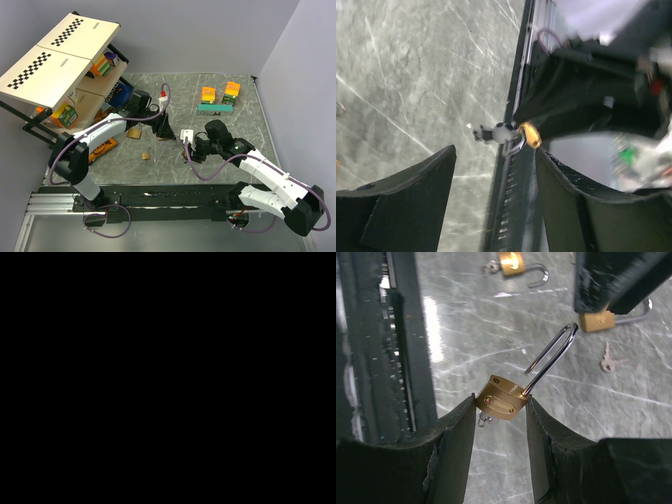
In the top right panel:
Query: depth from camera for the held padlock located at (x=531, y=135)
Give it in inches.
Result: About 8.4 inches.
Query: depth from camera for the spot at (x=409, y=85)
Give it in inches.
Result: About 11.7 inches.
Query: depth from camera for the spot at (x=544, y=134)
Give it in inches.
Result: About 9.2 inches.
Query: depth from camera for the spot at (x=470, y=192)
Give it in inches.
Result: About 13.3 inches.
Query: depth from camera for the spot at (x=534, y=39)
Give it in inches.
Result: About 20.8 inches.
